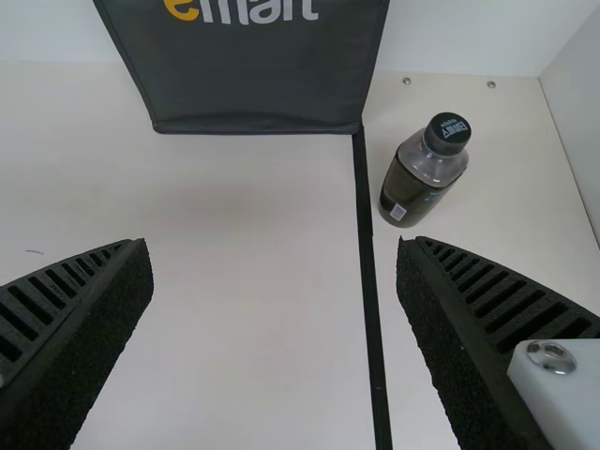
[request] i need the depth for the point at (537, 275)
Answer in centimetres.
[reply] ~46.2 centimetres
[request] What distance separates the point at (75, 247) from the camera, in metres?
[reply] ~0.450 metres
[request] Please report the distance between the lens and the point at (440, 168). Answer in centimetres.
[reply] ~36.2 centimetres
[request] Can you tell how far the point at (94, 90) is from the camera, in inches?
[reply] ~21.9 inches
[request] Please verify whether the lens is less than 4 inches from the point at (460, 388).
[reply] Yep
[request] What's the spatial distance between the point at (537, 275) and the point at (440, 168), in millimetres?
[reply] ~225 millimetres
